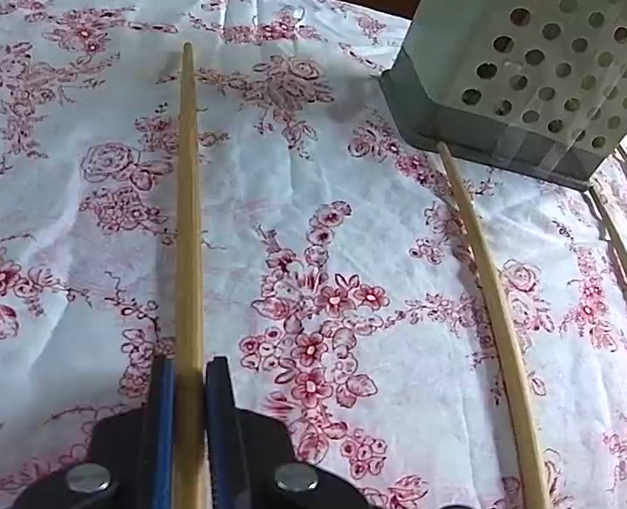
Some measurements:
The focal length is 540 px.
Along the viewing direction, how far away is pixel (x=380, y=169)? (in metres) roughly 0.207 metres
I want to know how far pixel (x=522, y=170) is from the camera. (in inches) roughly 9.8 inches
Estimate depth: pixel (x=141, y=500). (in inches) roughly 2.8 inches
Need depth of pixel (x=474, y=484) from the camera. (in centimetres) roughly 13.7 centimetres
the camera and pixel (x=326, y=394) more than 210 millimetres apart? no
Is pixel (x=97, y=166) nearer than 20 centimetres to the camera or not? yes
